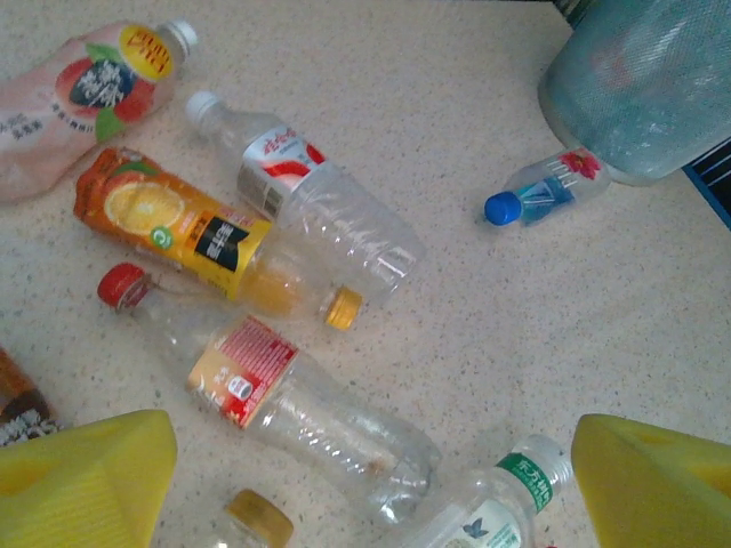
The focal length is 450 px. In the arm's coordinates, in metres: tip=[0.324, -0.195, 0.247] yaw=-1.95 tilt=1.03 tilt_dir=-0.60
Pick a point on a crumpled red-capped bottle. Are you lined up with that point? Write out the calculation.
Crumpled red-capped bottle: at (262, 395)
Going straight down, the gripper lands at: (259, 490)
Error right in the picture ≈ -0.007 m
Error up in the picture ≈ 0.049 m
Picture right, in the arm's axes = (cos(yaw), sin(yaw)) = (cos(-1.95), sin(-1.95)) = (-0.370, -0.929)
Picture up, in the arm's axes = (-sin(yaw), cos(yaw)) = (0.929, -0.370)
Move = error right × picture right + error up × picture up = -0.007 × (-0.370, -0.929) + 0.049 × (0.929, -0.370) = (0.048, -0.012) m
Target = tip + move = (0.324, -0.195) + (0.048, -0.012) = (0.372, -0.207) m
Distance to move = √(0.048² + (-0.012)²) = 0.049 m
Lined up (within 0.02 m)? 0.049 ≥ 0.02, so no
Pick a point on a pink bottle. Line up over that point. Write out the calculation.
Pink bottle: at (79, 97)
Going straight down, the gripper lands at: (259, 490)
Error right in the picture ≈ -0.162 m
Error up in the picture ≈ 0.248 m
Picture right, in the arm's axes = (cos(yaw), sin(yaw)) = (cos(-1.95), sin(-1.95)) = (-0.370, -0.929)
Picture up, in the arm's axes = (-sin(yaw), cos(yaw)) = (0.929, -0.370)
Move = error right × picture right + error up × picture up = -0.162 × (-0.370, -0.929) + 0.248 × (0.929, -0.370) = (0.290, 0.059) m
Target = tip + move = (0.324, -0.195) + (0.290, 0.059) = (0.614, -0.136) m
Distance to move = √(0.290² + 0.059²) = 0.296 m
Lined up before the move (within 0.02 m)? 0.296 ≥ 0.02, so no
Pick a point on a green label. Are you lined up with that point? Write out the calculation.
Green label: at (528, 481)
Going straight down, the gripper lands at: (259, 490)
Error right in the picture ≈ 0.177 m
Error up in the picture ≈ 0.010 m
Picture right, in the arm's axes = (cos(yaw), sin(yaw)) = (cos(-1.95), sin(-1.95)) = (-0.370, -0.929)
Picture up, in the arm's axes = (-sin(yaw), cos(yaw)) = (0.929, -0.370)
Move = error right × picture right + error up × picture up = 0.177 × (-0.370, -0.929) + 0.010 × (0.929, -0.370) = (-0.056, -0.168) m
Target = tip + move = (0.324, -0.195) + (-0.056, -0.168) = (0.268, -0.363) m
Distance to move = √((-0.056)² + (-0.168)²) = 0.177 m
Lined up (within 0.02 m)? 0.177 ≥ 0.02, so no
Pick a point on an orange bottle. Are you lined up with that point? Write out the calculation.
Orange bottle: at (194, 230)
Going straight down, the gripper lands at: (259, 490)
Error right in the picture ≈ -0.064 m
Error up in the picture ≈ 0.152 m
Picture right, in the arm's axes = (cos(yaw), sin(yaw)) = (cos(-1.95), sin(-1.95)) = (-0.370, -0.929)
Picture up, in the arm's axes = (-sin(yaw), cos(yaw)) = (0.929, -0.370)
Move = error right × picture right + error up × picture up = -0.064 × (-0.370, -0.929) + 0.152 × (0.929, -0.370) = (0.165, 0.003) m
Target = tip + move = (0.324, -0.195) + (0.165, 0.003) = (0.489, -0.192) m
Distance to move = √(0.165² + 0.003²) = 0.165 m
Lined up (within 0.02 m)? 0.165 ≥ 0.02, so no
